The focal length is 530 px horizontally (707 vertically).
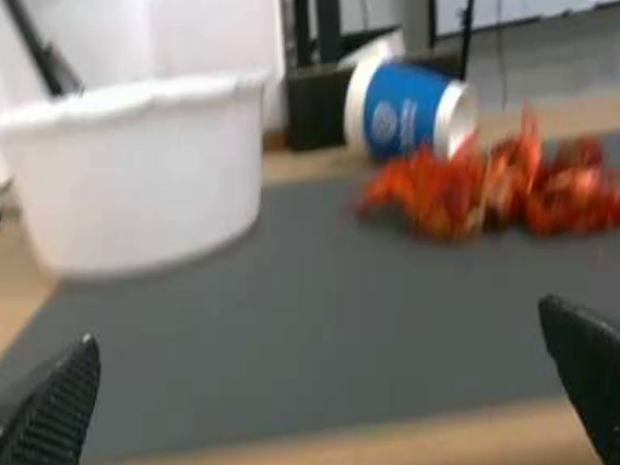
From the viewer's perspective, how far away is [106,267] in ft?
1.205

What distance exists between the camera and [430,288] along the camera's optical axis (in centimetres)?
30.0

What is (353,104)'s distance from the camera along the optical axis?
57.7cm

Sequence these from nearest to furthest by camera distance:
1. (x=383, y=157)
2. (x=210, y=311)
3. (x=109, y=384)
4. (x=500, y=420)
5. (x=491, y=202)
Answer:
(x=500, y=420), (x=109, y=384), (x=210, y=311), (x=491, y=202), (x=383, y=157)

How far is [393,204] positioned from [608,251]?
0.557 feet

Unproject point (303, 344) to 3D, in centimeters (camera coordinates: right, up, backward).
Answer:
(-0.3, -4.2, -26.1)

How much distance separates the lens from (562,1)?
2.603m

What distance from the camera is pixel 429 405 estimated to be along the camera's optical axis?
20.9 centimetres

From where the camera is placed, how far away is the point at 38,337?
30.1 centimetres

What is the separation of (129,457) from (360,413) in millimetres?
92

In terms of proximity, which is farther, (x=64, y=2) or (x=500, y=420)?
(x=64, y=2)

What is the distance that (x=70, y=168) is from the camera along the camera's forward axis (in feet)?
1.120

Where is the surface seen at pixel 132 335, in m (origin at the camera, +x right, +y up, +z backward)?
(-0.100, -0.044, -0.290)

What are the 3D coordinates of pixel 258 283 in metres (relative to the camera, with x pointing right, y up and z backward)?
(-0.033, -0.025, -0.334)

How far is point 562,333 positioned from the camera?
0.372ft

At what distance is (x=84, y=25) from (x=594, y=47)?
2.773 meters

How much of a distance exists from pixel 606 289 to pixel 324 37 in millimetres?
694

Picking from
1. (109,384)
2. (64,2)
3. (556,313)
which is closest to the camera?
(556,313)

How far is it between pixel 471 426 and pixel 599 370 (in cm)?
10.2

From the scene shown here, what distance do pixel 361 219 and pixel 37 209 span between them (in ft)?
0.789

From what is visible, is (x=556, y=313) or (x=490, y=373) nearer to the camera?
(x=556, y=313)

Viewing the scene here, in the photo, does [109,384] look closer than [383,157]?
Yes

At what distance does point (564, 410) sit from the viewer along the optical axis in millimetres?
199
